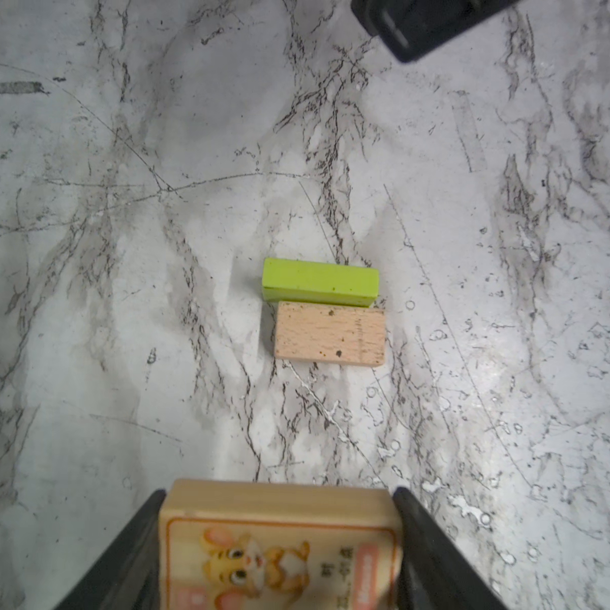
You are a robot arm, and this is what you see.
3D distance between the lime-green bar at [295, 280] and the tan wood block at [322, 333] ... 3.1 cm
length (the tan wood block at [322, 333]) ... 5.9 cm
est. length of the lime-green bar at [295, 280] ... 5.9 cm
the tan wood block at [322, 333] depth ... 18.4 cm
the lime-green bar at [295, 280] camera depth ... 17.5 cm
